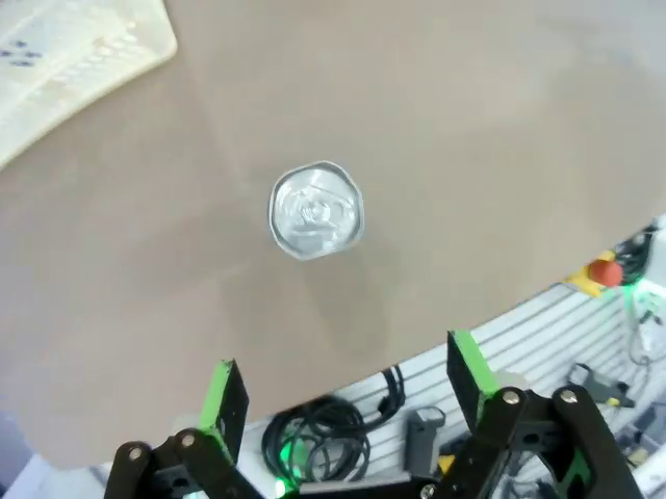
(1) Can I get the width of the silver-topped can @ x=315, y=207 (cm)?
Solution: about 5.0 cm
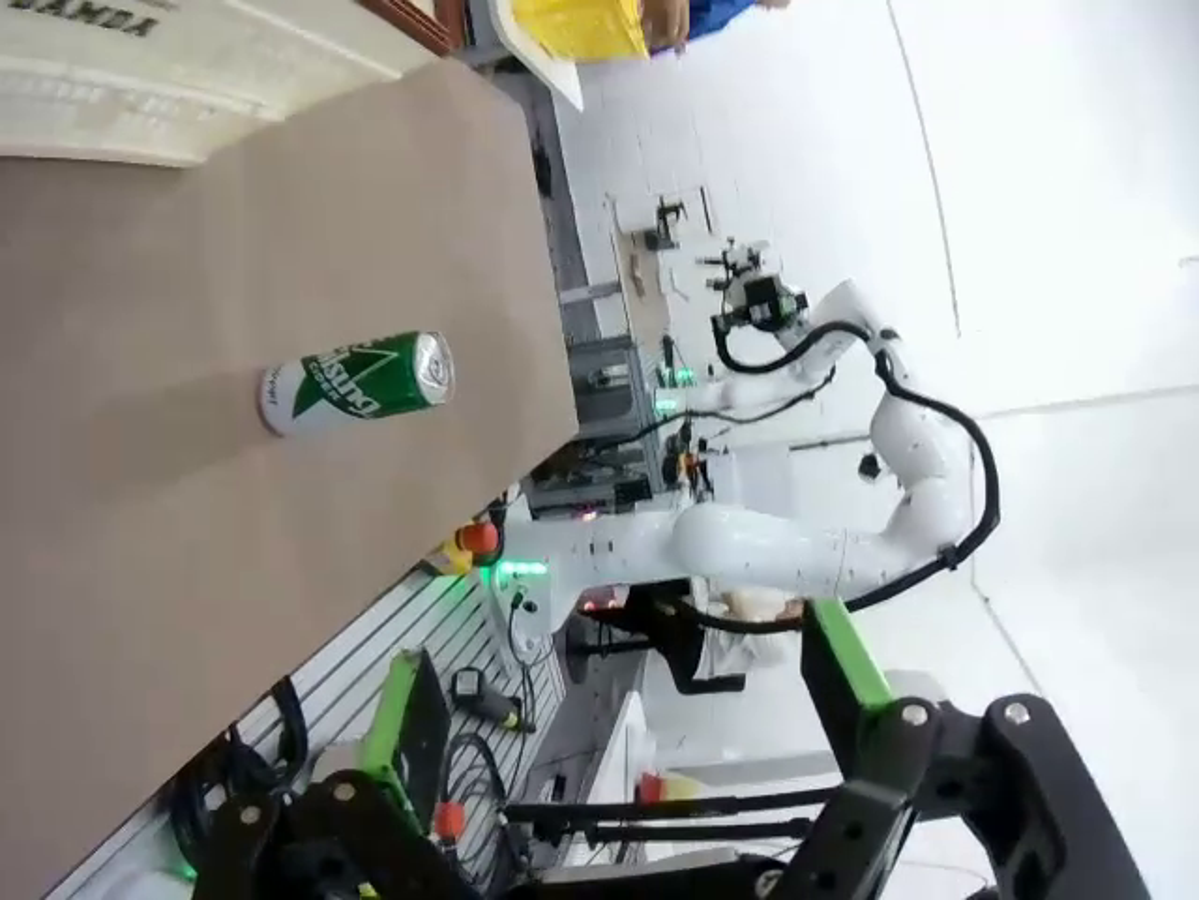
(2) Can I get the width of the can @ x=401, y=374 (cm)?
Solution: about 4.6 cm
